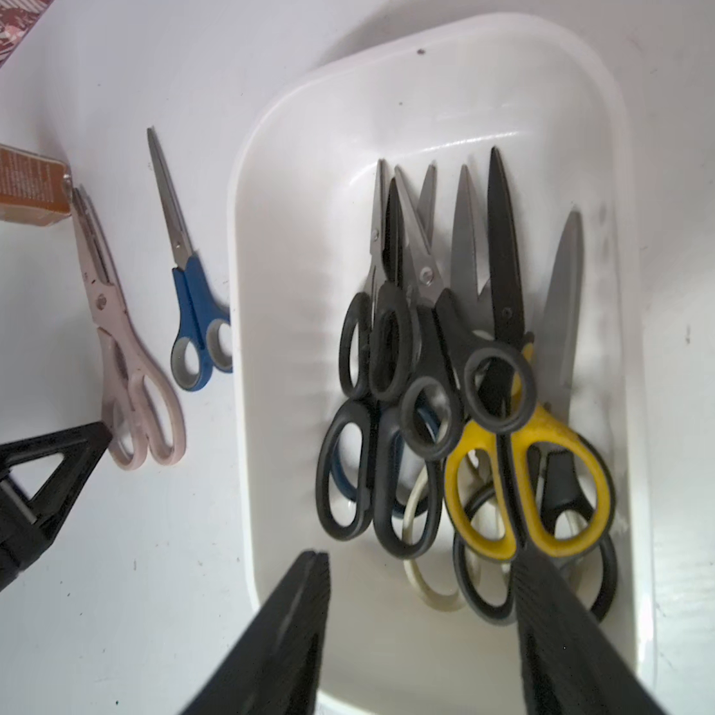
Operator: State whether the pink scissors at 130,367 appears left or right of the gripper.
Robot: It's left for the pink scissors at 130,367.
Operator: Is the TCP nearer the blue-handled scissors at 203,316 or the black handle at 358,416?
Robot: The black handle is the closer one.
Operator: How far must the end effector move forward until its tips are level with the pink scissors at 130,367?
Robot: Estimated 20.4 centimetres.
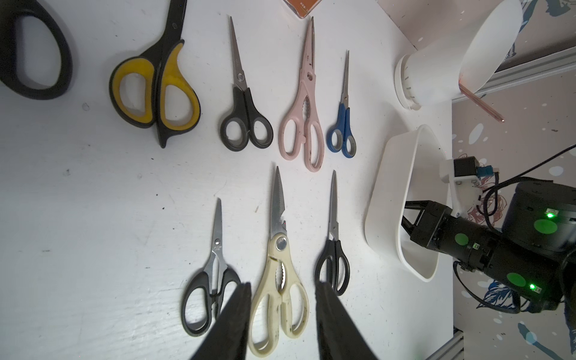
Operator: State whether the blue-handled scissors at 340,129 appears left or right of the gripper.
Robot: It's right for the blue-handled scissors at 340,129.
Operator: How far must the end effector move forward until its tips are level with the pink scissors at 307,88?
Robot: Estimated 23.6 centimetres.
